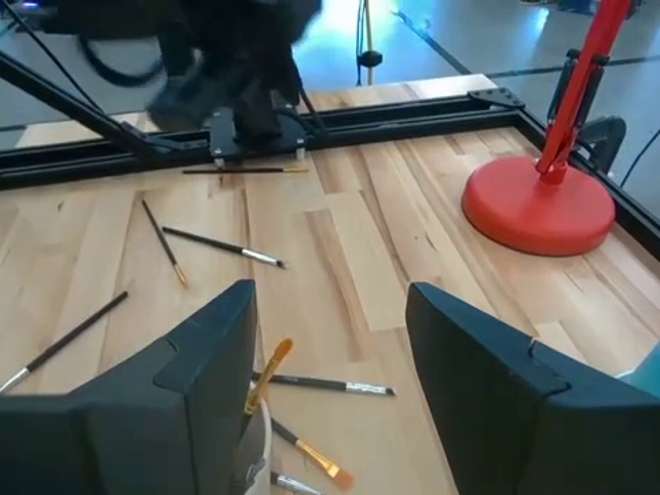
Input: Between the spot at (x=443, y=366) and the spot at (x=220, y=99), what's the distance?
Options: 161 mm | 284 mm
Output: 284 mm
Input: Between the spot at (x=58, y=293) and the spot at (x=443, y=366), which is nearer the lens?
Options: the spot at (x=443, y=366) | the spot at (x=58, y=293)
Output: the spot at (x=443, y=366)
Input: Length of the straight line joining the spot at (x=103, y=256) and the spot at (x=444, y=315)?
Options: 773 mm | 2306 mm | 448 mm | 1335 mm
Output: 448 mm
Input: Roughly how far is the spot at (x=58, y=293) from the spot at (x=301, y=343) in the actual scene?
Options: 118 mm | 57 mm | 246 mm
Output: 246 mm
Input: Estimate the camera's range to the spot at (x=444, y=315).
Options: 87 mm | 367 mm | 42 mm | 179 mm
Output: 87 mm
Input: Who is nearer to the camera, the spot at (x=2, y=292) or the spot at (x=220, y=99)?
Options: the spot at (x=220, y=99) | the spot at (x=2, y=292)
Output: the spot at (x=220, y=99)
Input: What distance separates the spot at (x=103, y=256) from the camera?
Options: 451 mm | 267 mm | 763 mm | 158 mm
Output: 451 mm
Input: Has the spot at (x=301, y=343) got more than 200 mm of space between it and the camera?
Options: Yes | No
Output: Yes
